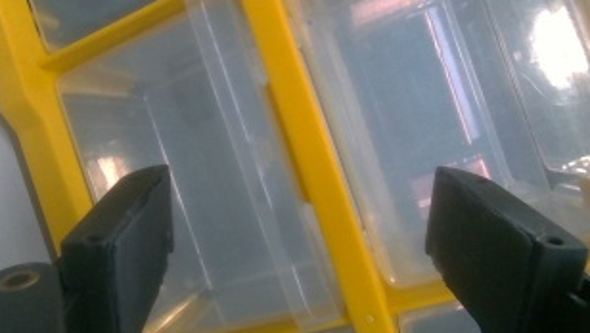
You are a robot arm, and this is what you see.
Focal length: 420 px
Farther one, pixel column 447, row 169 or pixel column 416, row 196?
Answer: pixel column 416, row 196
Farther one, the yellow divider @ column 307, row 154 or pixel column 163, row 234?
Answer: yellow divider @ column 307, row 154
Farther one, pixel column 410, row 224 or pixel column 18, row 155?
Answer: pixel column 18, row 155
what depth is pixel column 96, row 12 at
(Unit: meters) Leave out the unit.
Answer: 0.151
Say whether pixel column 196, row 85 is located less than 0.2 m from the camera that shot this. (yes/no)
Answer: Yes.
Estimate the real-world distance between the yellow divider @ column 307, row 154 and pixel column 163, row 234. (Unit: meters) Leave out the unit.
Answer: 0.057
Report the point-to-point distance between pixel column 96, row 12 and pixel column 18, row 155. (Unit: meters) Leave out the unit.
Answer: 0.066
